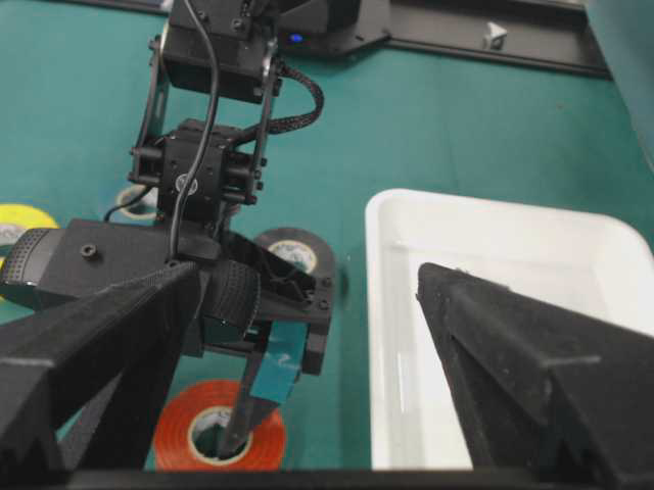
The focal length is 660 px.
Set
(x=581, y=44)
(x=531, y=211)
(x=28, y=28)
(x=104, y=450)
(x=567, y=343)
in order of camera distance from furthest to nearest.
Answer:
(x=581, y=44)
(x=28, y=28)
(x=531, y=211)
(x=104, y=450)
(x=567, y=343)

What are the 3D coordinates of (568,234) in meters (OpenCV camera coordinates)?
(0.195, -0.016, 0.529)

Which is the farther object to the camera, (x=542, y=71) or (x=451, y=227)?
(x=542, y=71)

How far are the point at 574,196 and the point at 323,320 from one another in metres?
0.40

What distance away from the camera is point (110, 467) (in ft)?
0.38

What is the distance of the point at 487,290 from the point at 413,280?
38.1cm

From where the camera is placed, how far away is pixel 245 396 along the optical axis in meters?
0.30

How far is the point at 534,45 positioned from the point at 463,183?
32.0cm

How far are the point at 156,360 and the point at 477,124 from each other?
593mm

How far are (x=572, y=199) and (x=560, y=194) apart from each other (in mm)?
12

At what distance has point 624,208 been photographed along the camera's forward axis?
61.0 cm

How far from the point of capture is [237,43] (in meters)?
0.28

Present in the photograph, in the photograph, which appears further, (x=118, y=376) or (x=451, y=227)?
(x=451, y=227)

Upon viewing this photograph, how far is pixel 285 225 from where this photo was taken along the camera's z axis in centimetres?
52.5

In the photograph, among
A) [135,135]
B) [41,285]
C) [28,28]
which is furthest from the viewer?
[28,28]

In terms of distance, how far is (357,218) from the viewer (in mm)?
543

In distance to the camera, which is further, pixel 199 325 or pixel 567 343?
pixel 199 325

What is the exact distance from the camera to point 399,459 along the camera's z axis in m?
0.39

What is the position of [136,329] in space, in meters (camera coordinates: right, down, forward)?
(-0.033, 0.013, 0.115)

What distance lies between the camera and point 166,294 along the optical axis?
0.427 feet

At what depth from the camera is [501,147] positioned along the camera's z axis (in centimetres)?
64.9

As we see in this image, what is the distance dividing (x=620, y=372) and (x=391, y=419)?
30.7 centimetres

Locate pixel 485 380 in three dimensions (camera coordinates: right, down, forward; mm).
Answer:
(31, 24, 126)
